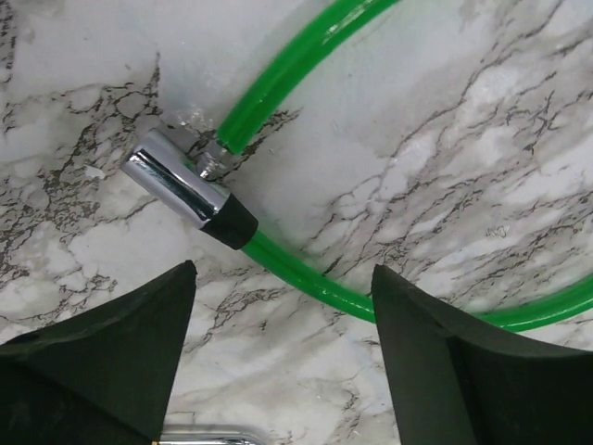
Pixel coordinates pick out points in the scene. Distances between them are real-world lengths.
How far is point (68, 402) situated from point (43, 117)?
0.415ft

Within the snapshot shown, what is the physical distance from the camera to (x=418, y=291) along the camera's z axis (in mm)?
111

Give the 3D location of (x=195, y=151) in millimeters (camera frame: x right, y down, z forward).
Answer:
(-44, -32, 156)

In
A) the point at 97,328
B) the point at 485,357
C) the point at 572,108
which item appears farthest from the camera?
the point at 572,108

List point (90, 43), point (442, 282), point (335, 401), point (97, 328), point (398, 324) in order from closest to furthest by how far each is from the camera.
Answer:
point (97, 328) → point (398, 324) → point (90, 43) → point (442, 282) → point (335, 401)

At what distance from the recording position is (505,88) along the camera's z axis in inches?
5.93

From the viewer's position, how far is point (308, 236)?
177mm

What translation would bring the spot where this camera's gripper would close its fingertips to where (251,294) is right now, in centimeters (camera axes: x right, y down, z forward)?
(-1.8, 1.7, 4.1)

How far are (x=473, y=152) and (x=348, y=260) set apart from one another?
7.7cm

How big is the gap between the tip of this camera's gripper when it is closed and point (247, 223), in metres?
0.026

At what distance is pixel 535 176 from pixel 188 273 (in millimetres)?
162

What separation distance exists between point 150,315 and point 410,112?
0.126m

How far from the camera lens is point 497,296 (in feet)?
0.654

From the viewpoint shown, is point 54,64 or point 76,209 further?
point 76,209

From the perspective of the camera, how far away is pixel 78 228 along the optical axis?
0.554ft

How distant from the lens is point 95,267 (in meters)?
0.178

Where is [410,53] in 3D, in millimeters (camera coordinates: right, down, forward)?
(44, -69, 143)

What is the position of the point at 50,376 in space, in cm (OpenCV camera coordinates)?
(-4.3, 2.6, 6.3)

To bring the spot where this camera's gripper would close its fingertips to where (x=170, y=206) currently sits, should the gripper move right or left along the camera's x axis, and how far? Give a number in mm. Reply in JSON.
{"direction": "left", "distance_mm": 46}

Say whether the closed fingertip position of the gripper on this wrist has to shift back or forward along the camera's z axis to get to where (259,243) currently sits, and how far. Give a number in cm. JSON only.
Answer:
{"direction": "forward", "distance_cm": 2.1}

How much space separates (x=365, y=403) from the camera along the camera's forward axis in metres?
0.233

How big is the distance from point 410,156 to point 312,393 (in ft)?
0.510

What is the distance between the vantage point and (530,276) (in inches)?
7.66

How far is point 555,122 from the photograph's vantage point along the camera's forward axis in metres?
0.158

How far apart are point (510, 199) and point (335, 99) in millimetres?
98

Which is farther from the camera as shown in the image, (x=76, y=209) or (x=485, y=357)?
(x=76, y=209)

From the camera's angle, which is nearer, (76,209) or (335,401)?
(76,209)
